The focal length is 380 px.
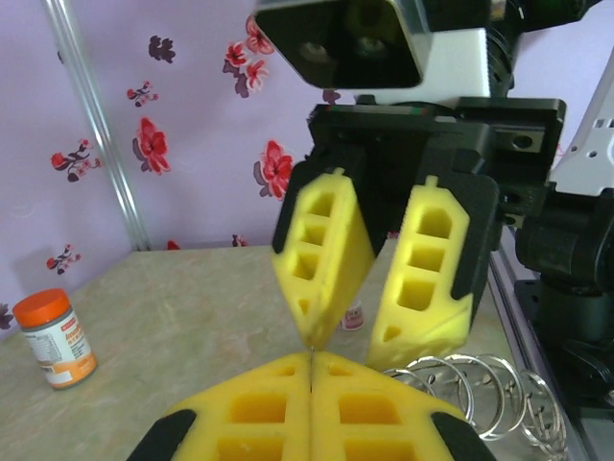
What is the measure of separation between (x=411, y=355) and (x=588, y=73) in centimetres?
64.3

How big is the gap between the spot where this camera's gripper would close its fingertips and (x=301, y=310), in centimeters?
3.7

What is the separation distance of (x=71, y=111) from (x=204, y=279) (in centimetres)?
44.1

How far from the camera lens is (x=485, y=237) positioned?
0.367 feet

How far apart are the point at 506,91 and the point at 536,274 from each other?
1.285 feet

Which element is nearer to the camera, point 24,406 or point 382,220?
point 382,220

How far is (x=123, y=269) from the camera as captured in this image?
0.759 metres

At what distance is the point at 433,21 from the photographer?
4.06 inches

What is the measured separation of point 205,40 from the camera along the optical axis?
0.681 metres

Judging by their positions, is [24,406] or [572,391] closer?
[572,391]

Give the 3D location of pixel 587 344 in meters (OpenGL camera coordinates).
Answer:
(0.256, -0.104, -0.340)

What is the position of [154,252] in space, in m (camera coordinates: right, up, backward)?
(-0.334, -0.048, -0.824)

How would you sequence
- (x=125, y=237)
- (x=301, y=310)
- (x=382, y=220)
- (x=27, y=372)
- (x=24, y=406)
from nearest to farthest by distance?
1. (x=301, y=310)
2. (x=382, y=220)
3. (x=24, y=406)
4. (x=27, y=372)
5. (x=125, y=237)

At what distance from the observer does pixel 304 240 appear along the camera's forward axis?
14.2cm

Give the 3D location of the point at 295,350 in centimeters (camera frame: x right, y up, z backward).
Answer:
(-1.3, -13.9, -43.7)

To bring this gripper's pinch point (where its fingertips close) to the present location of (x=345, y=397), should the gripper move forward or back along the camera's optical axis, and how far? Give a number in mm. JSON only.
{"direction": "back", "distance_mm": 25}

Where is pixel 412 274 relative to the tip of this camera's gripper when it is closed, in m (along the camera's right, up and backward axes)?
(0.032, 0.016, -0.022)

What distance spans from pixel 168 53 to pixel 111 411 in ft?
2.017

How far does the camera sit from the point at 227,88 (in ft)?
2.314

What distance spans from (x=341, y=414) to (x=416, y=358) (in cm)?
6.0

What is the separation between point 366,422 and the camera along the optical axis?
0.073 metres

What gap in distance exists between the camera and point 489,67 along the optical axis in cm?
16.4

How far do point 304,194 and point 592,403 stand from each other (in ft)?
1.047

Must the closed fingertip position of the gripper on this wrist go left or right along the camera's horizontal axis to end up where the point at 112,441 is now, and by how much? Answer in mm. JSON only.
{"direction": "left", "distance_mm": 187}

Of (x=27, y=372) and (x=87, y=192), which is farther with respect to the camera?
(x=87, y=192)

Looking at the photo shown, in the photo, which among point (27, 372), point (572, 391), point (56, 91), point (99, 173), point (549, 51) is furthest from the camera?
point (99, 173)

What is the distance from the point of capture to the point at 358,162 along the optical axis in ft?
0.469
